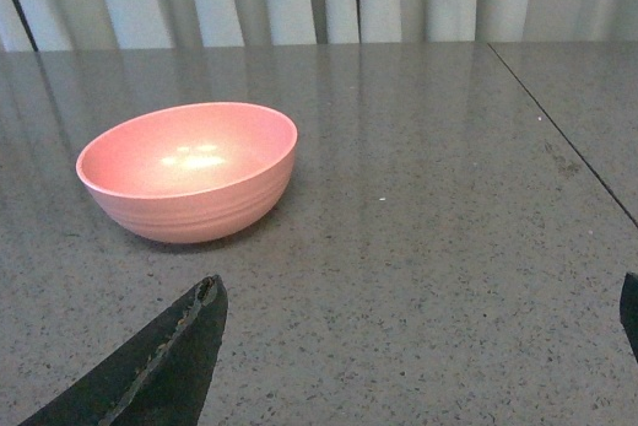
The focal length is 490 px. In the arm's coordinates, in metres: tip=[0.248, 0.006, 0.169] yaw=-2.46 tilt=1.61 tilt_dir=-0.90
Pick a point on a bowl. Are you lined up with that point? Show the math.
Bowl: pixel (188, 172)
Going straight down, the gripper lands: below the image
Gap right in the image ≈ -0.148 m
Gap up in the image ≈ 0.250 m
Image right, in the arm's axes = (cos(yaw), sin(yaw)) = (cos(-2.46), sin(-2.46)) = (-0.777, -0.630)
Image up, in the arm's axes = (-sin(yaw), cos(yaw)) = (0.630, -0.777)
Move = gap right × image right + gap up × image up = -0.148 × (-0.777, -0.630) + 0.250 × (0.630, -0.777) = (0.272, -0.101) m
Goal = tip + move = (0.248, 0.006) + (0.272, -0.101) = (0.520, -0.095) m
Length of the move = √(0.272² + (-0.101)²) = 0.290 m
Lined up (within 0.02 m)? 0.290 ≥ 0.02, so no
